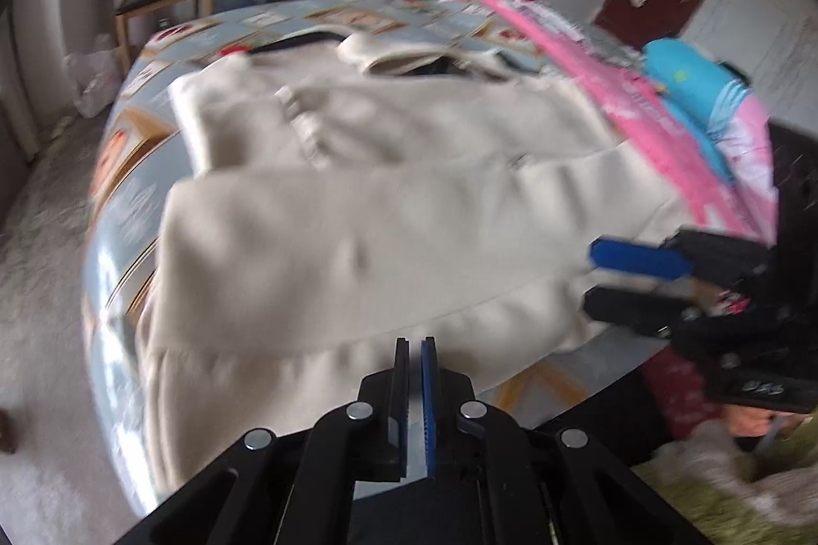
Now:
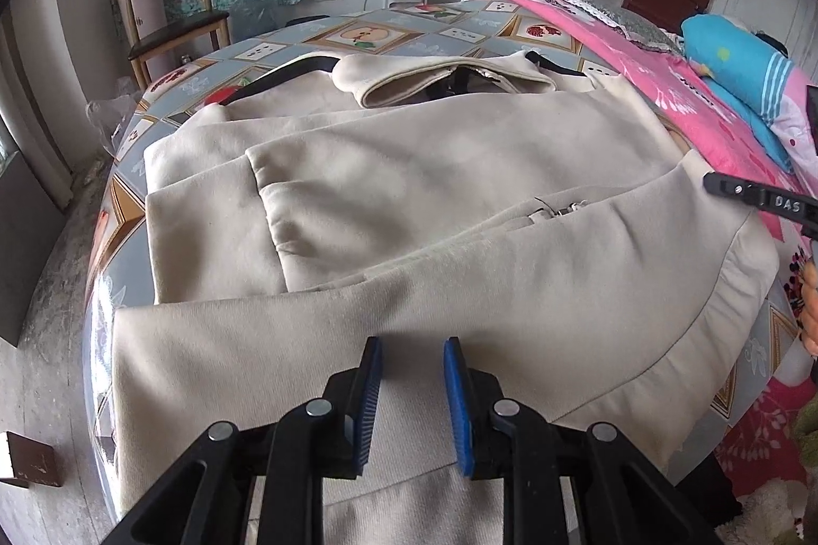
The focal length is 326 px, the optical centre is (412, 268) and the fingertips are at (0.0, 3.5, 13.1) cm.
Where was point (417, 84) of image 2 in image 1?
[408, 65]
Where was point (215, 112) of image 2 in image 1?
[240, 59]
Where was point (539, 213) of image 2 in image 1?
[499, 159]
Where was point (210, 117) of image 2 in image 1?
[237, 63]
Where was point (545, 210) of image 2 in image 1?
[506, 160]
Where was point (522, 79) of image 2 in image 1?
[489, 73]
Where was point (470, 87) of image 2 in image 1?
[448, 73]
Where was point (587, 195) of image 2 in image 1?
[533, 157]
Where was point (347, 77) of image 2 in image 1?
[354, 51]
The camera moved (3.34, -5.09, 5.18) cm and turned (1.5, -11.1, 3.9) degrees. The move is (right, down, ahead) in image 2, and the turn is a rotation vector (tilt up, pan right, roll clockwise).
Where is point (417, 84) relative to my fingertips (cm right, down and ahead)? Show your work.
Same point in image 1: (408, 65)
Lens distortion: too large to triangulate
Depth ~ 22.9 cm
Right of the camera ~ 0.4 cm
Down from the camera ~ -14.5 cm
Offset = (right, down, depth) - fingertips = (0.4, -14.5, 22.9) - (0.0, 3.5, 13.1) = (0.4, -18.0, 9.8) cm
Would the fingertips close on that exact spot? no
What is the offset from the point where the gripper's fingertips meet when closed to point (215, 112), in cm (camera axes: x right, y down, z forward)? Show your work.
Same point in image 1: (240, 59)
Lens distortion: too large to triangulate
Depth ~ 20.2 cm
Right of the camera ~ -15.7 cm
Down from the camera ~ -12.4 cm
Offset = (right, down, depth) - fingertips = (-15.7, -12.4, 20.2) - (0.0, 3.5, 13.1) = (-15.7, -15.9, 7.1) cm
Would the fingertips close on that exact spot? no
